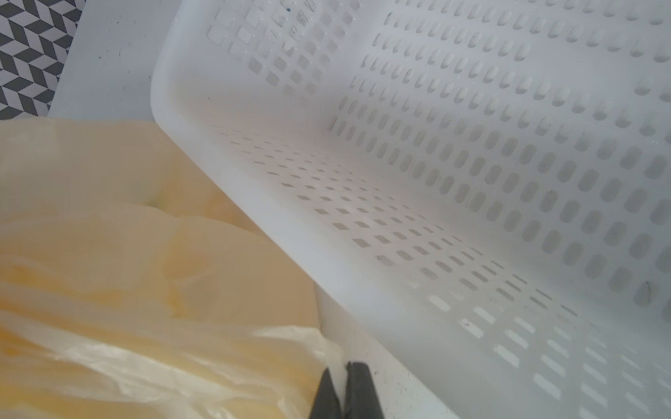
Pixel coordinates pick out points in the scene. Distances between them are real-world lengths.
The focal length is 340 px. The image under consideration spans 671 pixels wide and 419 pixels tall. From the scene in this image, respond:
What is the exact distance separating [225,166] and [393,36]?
160 millimetres

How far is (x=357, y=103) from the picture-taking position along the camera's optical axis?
0.242 meters

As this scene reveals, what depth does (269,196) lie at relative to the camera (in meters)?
0.135

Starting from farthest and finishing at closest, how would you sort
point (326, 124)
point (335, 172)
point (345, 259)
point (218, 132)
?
point (326, 124) > point (335, 172) > point (218, 132) > point (345, 259)

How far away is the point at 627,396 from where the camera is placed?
11.6 centimetres

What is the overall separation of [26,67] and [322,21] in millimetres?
633

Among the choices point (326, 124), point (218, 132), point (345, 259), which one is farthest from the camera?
point (326, 124)

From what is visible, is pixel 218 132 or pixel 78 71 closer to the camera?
pixel 218 132

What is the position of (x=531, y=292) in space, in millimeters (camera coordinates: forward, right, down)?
(162, 87, 34)

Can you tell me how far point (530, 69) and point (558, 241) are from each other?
8.9 centimetres

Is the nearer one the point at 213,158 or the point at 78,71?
the point at 213,158

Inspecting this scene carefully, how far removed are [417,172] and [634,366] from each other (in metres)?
0.122

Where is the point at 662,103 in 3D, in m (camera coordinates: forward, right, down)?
(0.163, 0.150, -0.047)

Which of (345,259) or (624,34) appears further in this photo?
(624,34)

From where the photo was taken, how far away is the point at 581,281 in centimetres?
16.6

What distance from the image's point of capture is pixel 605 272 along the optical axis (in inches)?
6.39

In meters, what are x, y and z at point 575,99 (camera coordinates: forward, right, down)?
(0.179, 0.122, -0.053)

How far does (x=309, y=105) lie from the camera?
246 mm

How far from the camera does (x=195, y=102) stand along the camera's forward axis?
187 millimetres

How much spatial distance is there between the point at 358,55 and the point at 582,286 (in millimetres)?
189

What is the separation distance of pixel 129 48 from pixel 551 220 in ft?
1.735

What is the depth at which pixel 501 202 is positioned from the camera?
18.7 centimetres

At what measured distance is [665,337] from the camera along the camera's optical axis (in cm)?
15.1
